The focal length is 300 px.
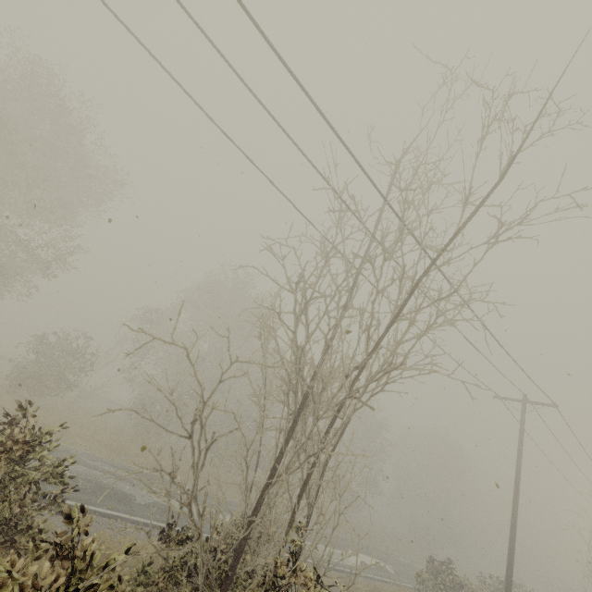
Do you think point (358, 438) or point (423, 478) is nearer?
point (358, 438)

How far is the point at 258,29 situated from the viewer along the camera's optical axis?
17.1 ft

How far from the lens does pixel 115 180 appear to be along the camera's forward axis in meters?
24.6

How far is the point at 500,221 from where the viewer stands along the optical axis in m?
6.35

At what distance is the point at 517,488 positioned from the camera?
48.1ft

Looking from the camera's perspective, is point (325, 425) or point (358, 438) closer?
point (325, 425)

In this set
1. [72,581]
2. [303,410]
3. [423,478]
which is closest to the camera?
[72,581]

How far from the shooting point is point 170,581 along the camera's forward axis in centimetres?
568

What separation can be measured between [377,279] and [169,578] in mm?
7282

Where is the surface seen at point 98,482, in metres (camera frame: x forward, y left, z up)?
(12.69, 8.46, -7.99)

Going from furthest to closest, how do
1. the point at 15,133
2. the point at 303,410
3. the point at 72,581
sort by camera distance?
the point at 15,133 > the point at 303,410 > the point at 72,581

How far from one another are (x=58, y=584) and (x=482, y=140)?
29.3 feet

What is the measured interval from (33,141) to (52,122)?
88.8 inches

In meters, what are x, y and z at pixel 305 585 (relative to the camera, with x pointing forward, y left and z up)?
(4.39, -0.14, -4.28)

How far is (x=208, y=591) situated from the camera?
19.0 feet

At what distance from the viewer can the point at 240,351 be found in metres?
33.2

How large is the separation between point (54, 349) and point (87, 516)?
1743cm

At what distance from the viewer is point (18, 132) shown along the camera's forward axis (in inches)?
637

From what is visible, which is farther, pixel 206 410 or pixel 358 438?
pixel 358 438

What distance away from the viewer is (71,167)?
2008 centimetres
